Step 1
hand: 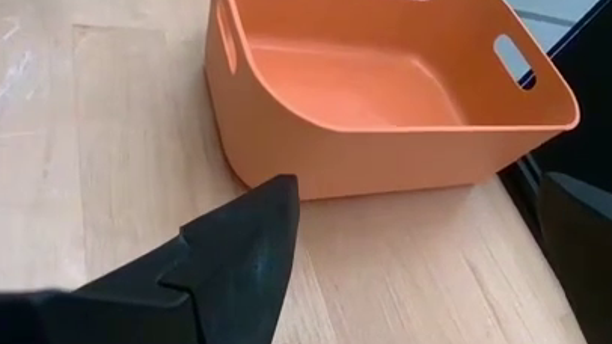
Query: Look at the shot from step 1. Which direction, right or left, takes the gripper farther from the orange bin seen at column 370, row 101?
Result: Right.
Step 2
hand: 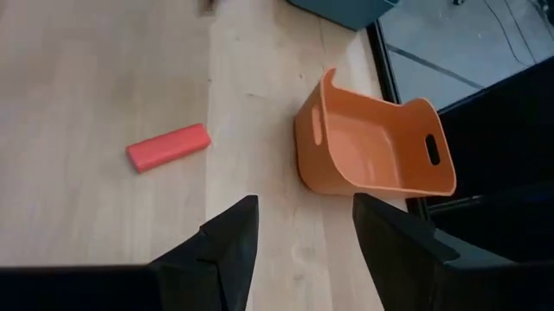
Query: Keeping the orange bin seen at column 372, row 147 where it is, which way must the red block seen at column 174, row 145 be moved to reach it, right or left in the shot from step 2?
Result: Right.
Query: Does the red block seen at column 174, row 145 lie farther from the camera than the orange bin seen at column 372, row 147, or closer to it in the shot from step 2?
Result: Closer.
